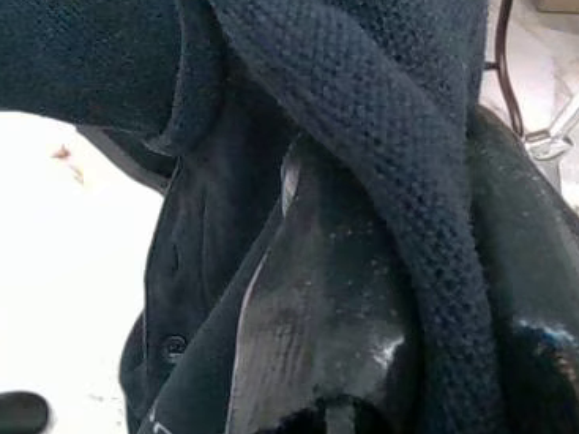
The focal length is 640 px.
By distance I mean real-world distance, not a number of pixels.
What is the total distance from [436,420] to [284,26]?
38 mm

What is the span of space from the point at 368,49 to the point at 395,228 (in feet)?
0.06

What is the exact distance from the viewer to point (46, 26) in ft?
0.38

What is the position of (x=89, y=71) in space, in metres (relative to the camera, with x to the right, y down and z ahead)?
(-0.037, -0.027, 0.118)

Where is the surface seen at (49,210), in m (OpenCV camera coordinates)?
(-0.356, -0.011, 0.983)

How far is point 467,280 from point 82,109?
90 mm

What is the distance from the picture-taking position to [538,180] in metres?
0.07

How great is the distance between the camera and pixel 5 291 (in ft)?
3.00

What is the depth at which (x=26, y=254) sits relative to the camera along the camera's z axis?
3.102 feet

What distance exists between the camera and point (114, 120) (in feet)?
0.40

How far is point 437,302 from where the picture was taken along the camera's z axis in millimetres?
56

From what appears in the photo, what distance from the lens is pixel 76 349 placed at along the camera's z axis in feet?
2.95

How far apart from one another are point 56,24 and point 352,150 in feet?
0.26

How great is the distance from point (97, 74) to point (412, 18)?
0.244 ft

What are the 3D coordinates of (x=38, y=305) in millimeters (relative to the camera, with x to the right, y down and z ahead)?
(-343, 120, 916)

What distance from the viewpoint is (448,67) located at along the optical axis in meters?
0.06

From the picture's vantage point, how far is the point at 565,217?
0.213 ft
